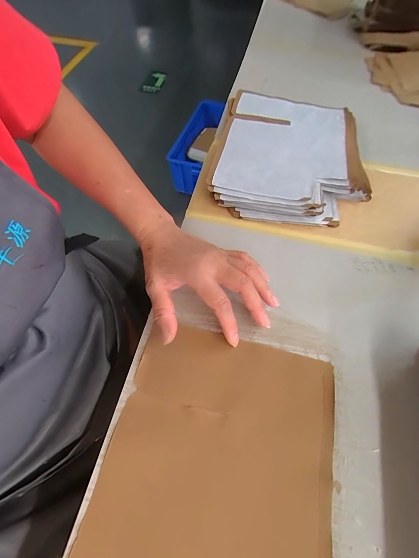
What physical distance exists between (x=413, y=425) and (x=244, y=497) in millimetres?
174

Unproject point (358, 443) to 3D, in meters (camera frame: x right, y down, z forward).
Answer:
(0.137, 0.151, 0.252)

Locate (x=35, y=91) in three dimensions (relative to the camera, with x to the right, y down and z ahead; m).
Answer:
(-0.157, -0.170, 0.248)

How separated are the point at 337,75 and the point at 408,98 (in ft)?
0.52

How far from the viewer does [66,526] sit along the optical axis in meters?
0.31

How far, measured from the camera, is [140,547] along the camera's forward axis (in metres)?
0.22

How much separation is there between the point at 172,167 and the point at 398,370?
1226 millimetres

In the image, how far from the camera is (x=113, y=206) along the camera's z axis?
320 mm

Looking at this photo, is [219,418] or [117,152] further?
[117,152]

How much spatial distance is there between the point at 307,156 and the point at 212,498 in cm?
42.3

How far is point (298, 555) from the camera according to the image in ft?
0.69

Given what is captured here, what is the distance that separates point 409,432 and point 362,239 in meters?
0.22

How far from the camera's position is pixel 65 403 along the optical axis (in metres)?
0.31

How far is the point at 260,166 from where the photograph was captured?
385 millimetres

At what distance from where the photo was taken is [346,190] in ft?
1.25

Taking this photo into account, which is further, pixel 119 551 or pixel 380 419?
pixel 380 419

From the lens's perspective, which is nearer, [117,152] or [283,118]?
[117,152]

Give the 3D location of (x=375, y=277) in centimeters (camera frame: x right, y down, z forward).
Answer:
(20.2, -0.2, 33.5)

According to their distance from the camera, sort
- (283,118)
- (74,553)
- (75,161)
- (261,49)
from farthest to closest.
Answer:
(261,49), (283,118), (75,161), (74,553)

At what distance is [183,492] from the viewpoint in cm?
23.4

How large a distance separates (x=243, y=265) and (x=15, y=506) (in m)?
0.36

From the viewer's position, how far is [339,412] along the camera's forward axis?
0.27 m

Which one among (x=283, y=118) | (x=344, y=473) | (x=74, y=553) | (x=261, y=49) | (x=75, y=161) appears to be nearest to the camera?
(x=74, y=553)
